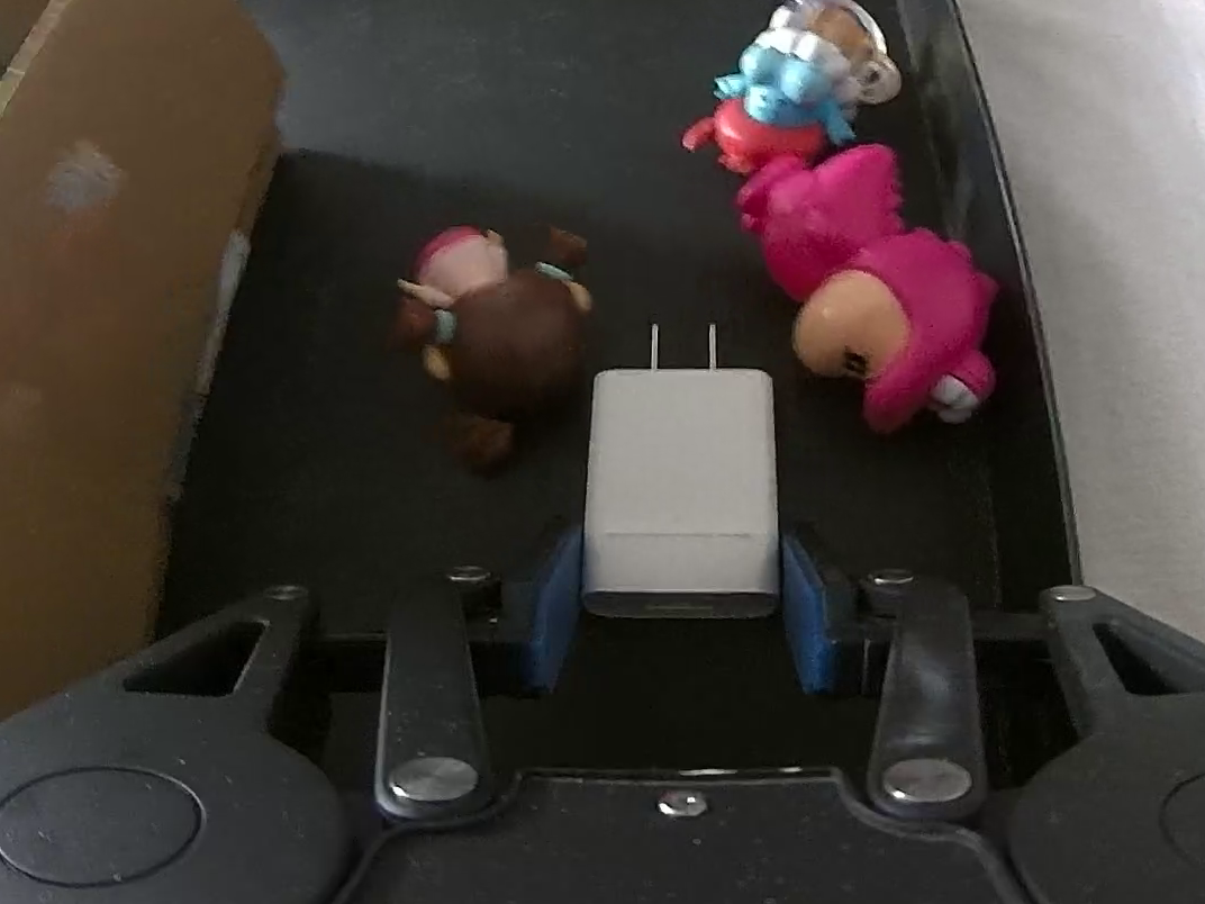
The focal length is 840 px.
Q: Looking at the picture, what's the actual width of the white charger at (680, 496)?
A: It measures about 3.0 cm.
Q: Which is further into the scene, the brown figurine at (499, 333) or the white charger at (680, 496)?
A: The brown figurine, it's more distant.
